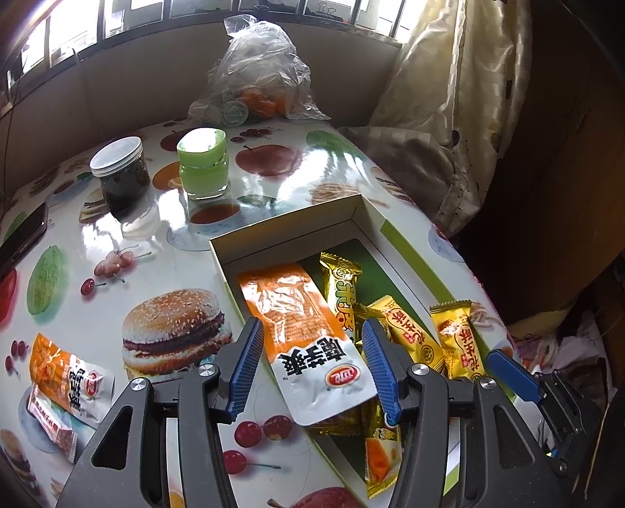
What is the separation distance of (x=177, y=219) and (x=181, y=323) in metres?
0.11

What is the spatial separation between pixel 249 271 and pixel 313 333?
0.08m

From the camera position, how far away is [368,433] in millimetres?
118

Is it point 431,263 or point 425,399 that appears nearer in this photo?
point 425,399

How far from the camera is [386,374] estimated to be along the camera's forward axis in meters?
0.08

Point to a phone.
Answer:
[24,235]

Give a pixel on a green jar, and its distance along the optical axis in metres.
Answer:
(203,164), 0.203 metres

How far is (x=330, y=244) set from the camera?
225 millimetres

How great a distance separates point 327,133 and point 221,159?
0.22 metres

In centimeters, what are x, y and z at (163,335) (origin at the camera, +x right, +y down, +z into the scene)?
(-11.1, 5.5, 15.2)

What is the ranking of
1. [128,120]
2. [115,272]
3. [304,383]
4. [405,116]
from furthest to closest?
[405,116] > [128,120] > [115,272] > [304,383]

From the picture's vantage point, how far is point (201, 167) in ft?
0.67

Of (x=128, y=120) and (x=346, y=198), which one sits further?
(x=128, y=120)

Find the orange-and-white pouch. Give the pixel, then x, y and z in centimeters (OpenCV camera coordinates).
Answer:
[309,340], at (-0.1, 4.7, 14.0)

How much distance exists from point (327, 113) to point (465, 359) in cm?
60.7

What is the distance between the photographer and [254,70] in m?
0.28

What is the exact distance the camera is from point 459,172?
0.48 meters

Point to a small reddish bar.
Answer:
(51, 426)

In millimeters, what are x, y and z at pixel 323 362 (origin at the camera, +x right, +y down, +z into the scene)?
(7, 56, 128)

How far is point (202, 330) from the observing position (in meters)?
0.16

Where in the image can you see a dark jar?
[121, 176]

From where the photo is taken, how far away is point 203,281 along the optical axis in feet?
0.60

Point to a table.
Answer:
(78, 281)
